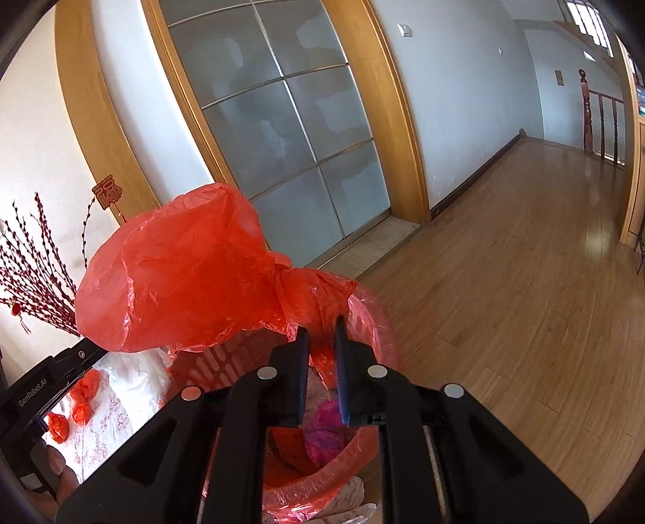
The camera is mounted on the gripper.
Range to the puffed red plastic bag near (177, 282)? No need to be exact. 9 centimeters.
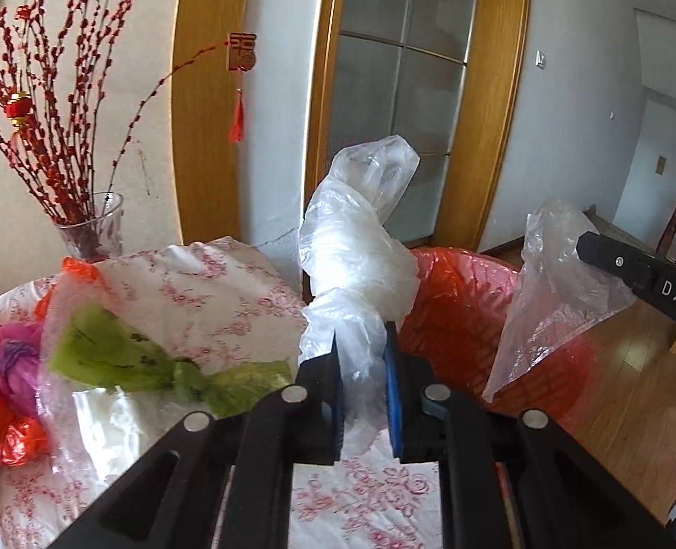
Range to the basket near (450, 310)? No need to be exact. 43 centimeters.
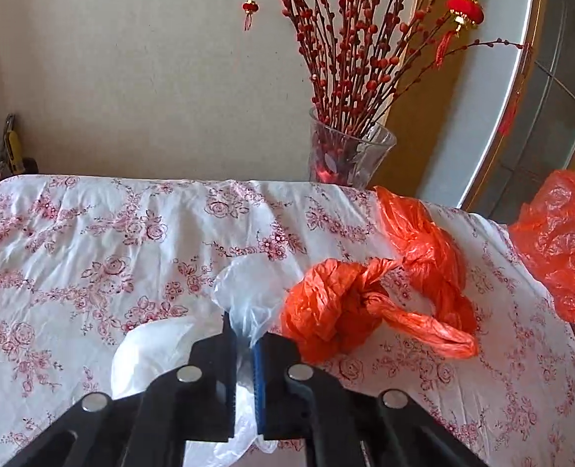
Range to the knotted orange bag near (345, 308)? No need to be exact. 17 centimeters.
